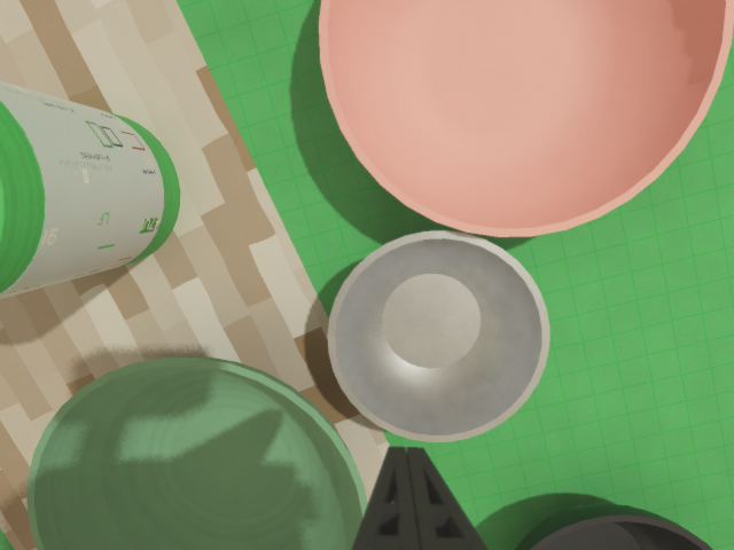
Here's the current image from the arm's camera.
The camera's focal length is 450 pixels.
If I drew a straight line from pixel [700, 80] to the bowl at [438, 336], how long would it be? 13.4 centimeters
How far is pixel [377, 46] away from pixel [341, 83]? 2.8 centimeters
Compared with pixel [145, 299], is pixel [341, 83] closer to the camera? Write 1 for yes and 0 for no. 1
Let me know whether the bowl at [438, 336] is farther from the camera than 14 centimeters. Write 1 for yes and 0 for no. 1
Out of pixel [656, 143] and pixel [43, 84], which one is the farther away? Pixel [43, 84]
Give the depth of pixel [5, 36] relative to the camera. 19.4 centimeters
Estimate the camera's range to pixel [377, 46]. 17.7 centimeters
